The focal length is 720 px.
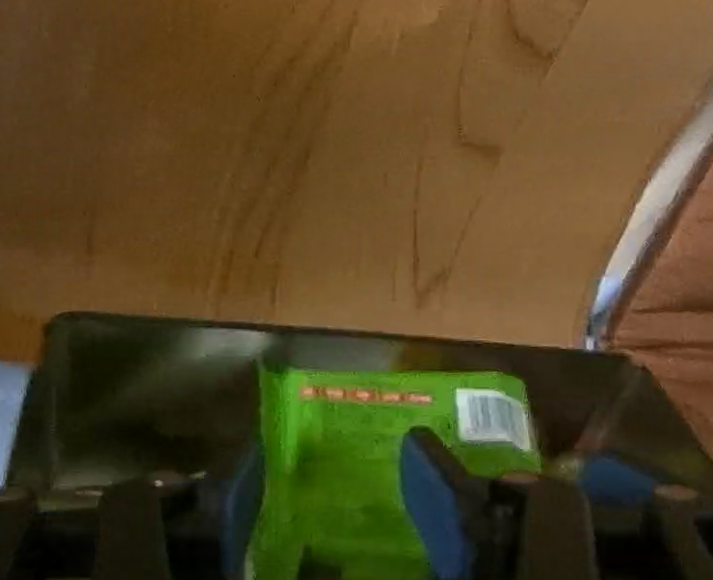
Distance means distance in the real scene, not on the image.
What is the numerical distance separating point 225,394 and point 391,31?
150mm

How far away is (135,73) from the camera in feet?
0.83

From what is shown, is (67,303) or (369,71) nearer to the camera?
(369,71)

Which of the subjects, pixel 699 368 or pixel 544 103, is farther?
pixel 699 368

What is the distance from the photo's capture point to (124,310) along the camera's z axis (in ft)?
1.04

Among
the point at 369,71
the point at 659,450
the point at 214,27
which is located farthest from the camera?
the point at 369,71

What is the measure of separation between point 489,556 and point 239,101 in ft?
0.72

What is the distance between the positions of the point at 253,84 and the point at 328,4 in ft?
0.14

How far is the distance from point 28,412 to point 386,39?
0.19 m

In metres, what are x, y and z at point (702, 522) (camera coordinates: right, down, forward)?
(0.046, 0.031, 0.083)

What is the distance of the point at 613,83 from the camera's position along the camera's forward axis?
0.974ft

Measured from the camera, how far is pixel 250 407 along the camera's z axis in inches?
8.21

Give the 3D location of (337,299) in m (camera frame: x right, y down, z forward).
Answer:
(-0.009, 0.005, 0.359)

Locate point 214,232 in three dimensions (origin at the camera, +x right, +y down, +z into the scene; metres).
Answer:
(-0.063, -0.025, 0.312)

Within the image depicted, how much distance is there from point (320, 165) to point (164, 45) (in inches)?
3.38

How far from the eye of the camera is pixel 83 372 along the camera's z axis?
193 millimetres

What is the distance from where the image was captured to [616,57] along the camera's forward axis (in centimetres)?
28.7

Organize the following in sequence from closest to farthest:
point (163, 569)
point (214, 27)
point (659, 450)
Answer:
1. point (163, 569)
2. point (659, 450)
3. point (214, 27)

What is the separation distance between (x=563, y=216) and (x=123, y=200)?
0.21m

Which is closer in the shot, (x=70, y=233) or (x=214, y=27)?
(x=214, y=27)

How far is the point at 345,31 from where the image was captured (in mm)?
260

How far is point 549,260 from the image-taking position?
1.218 ft

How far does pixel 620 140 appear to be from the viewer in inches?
12.73
